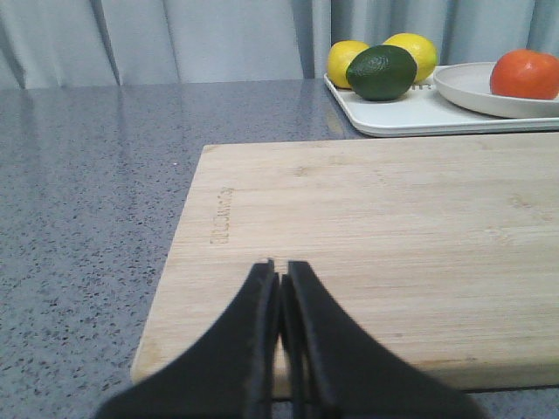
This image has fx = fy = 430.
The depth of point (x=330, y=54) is 59 cm.
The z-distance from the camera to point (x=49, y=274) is 24 cm.
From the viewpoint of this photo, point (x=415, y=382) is 6 cm away.
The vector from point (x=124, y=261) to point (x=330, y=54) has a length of 44 cm.
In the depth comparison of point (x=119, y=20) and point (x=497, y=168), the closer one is point (x=497, y=168).
